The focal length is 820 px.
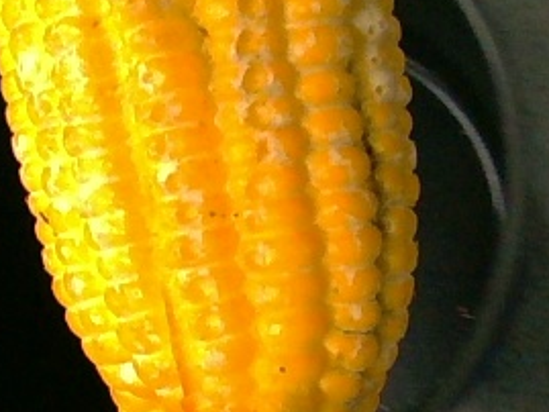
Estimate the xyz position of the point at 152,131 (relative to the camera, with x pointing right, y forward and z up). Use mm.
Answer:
(-13, 87, 8)

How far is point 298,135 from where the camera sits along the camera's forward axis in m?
0.09

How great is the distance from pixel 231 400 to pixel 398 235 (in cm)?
2.7

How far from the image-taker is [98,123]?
89 millimetres

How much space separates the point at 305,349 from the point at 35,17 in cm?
4.8

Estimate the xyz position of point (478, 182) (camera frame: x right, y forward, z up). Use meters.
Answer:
(0.063, 0.265, 0.007)

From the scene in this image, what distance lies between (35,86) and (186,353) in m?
0.04

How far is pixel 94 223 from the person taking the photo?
0.09 meters

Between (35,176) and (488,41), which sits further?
(488,41)

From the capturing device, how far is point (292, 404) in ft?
0.28

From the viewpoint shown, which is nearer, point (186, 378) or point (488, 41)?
point (186, 378)

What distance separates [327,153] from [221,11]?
19 mm

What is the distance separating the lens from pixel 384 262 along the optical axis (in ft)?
0.31

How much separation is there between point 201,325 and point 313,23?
0.113ft

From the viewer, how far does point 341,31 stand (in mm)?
90

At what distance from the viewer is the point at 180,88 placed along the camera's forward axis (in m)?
0.09

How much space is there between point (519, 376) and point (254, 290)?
185mm

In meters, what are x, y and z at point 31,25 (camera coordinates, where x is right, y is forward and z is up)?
(-0.028, 0.091, 0.021)

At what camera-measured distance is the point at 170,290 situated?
88 millimetres

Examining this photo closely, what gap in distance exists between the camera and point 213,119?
87 millimetres

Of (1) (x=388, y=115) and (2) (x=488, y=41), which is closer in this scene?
(1) (x=388, y=115)
